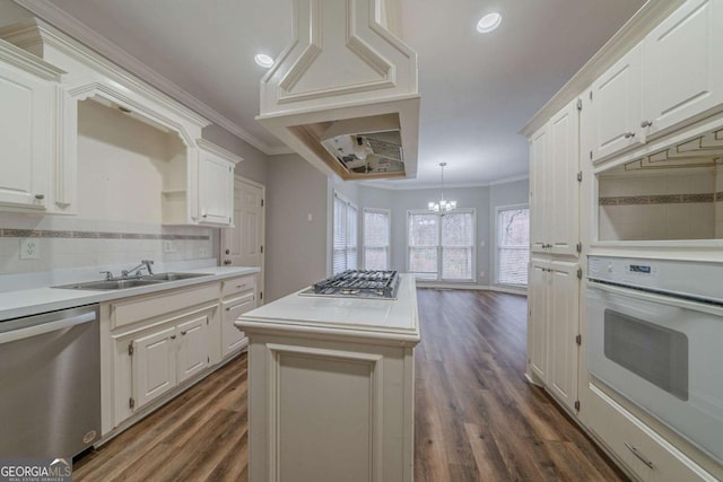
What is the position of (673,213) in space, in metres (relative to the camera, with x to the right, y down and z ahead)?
(1.89, -0.16, 1.62)

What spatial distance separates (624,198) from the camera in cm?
170

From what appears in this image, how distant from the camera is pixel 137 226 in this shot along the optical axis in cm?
232

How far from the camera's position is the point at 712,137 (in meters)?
1.16

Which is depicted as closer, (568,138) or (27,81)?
(27,81)

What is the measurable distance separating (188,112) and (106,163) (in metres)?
0.76

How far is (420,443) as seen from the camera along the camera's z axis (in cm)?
166

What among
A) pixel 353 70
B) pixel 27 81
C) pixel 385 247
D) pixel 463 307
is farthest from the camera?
pixel 385 247

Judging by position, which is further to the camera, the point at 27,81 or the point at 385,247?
the point at 385,247

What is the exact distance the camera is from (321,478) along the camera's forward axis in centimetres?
103

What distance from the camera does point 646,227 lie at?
5.46 feet

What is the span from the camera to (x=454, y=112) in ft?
10.5

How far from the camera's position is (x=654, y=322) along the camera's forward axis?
3.99ft

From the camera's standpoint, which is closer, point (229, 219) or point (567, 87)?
point (567, 87)

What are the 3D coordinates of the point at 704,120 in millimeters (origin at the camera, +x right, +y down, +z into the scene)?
(1355, -478, 1055)

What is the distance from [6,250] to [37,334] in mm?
765

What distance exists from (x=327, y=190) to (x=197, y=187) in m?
1.91

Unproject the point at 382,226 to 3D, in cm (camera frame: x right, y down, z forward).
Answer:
(56, -39, 714)

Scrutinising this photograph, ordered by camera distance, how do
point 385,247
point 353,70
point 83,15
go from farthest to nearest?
point 385,247, point 83,15, point 353,70

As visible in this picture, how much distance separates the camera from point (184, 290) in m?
2.08

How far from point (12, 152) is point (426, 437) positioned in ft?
9.29

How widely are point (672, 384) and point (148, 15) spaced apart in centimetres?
354

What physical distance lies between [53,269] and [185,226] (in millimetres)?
1077
